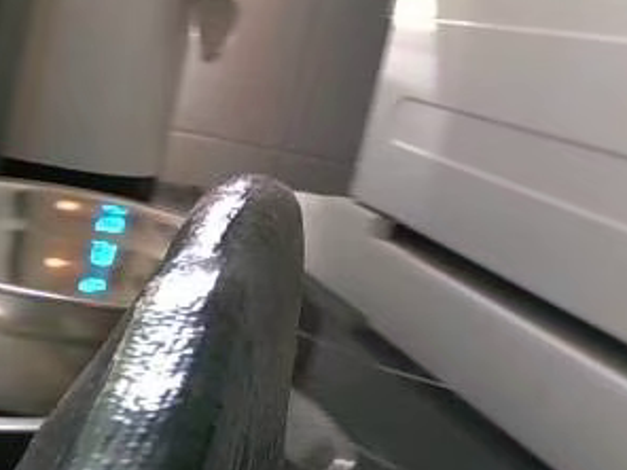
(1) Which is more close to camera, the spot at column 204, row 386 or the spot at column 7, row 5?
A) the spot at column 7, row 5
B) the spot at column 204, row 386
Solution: B
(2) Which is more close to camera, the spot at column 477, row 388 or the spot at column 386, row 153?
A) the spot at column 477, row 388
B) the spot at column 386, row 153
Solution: A
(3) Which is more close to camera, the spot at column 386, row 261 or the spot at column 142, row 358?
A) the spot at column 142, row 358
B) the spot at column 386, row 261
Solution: A
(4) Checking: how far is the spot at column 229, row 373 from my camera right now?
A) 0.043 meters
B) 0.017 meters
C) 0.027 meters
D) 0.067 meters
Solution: D
